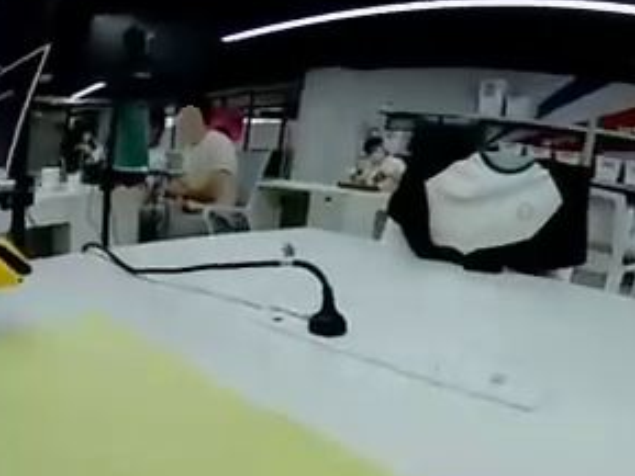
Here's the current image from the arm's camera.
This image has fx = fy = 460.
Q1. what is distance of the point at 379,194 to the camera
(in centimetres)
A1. 390 cm

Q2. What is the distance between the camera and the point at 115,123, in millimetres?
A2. 1854 mm

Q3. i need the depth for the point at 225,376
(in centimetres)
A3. 32 cm

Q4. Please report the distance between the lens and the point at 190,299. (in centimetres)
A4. 51 cm

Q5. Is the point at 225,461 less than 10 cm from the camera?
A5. no

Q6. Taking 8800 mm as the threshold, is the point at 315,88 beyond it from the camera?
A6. no

